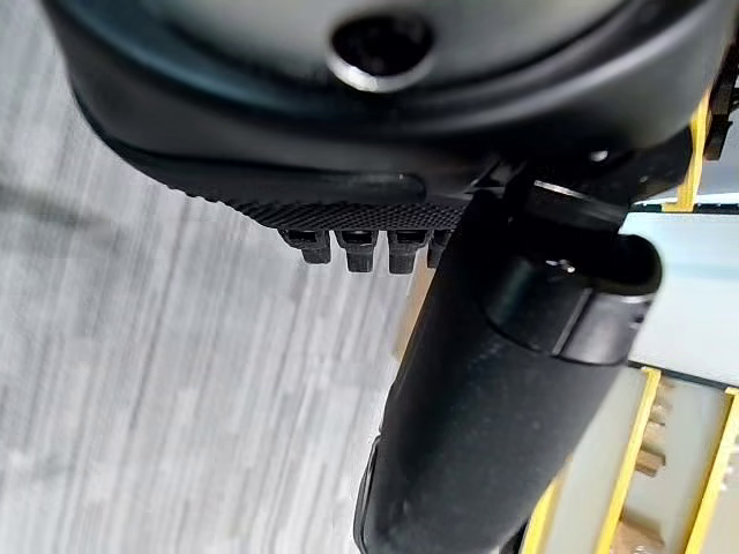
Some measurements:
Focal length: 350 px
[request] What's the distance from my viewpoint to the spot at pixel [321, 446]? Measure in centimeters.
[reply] About 103.8 centimeters.
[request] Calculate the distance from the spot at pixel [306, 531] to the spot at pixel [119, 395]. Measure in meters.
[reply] About 0.753 meters.
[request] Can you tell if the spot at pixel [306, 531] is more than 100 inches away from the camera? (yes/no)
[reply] No.
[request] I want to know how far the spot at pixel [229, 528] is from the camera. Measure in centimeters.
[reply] About 85.7 centimeters.
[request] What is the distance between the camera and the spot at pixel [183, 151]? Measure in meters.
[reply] About 0.055 meters.
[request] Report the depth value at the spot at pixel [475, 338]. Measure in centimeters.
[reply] About 6.4 centimeters.
